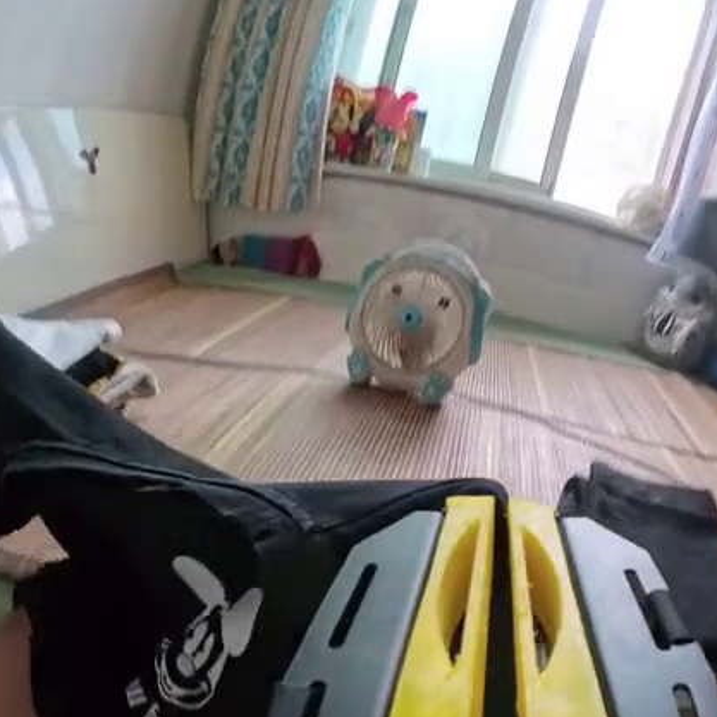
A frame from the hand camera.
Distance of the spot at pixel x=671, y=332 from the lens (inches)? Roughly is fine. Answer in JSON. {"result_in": 77}
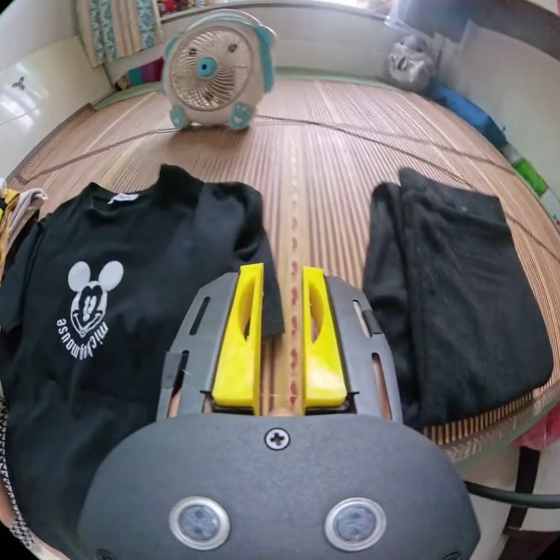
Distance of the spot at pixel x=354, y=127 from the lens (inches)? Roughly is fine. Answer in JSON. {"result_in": 22}
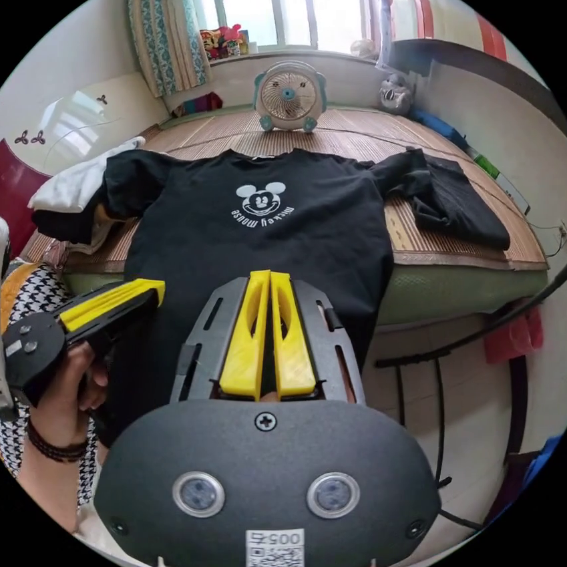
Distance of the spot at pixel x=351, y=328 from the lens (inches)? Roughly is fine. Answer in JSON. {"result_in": 12}
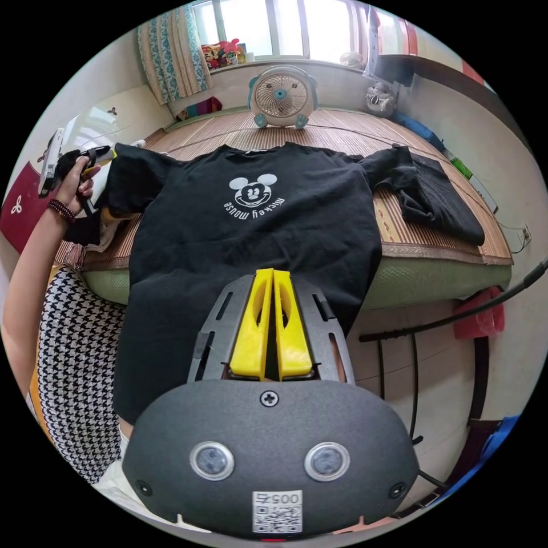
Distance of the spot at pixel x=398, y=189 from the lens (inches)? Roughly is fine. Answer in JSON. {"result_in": 14}
